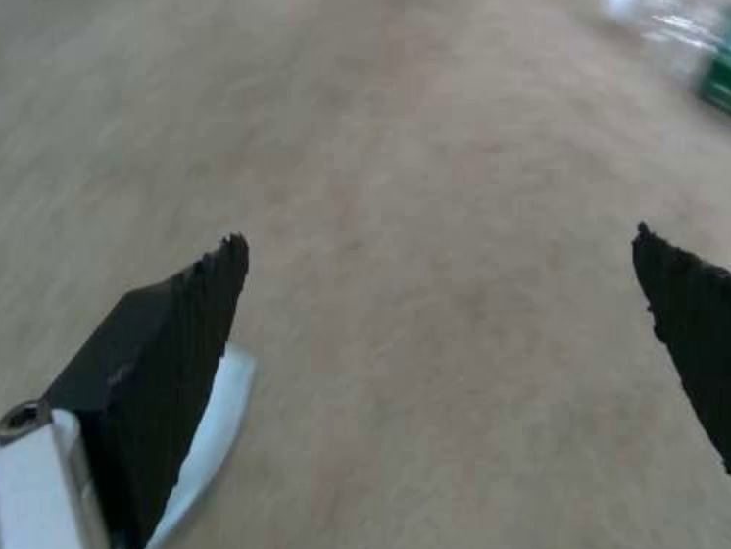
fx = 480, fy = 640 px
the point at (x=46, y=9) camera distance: 18 inches
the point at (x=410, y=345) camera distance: 12 inches
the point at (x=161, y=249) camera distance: 13 inches
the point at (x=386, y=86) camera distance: 16 inches
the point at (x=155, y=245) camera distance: 14 inches
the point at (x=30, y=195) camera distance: 14 inches
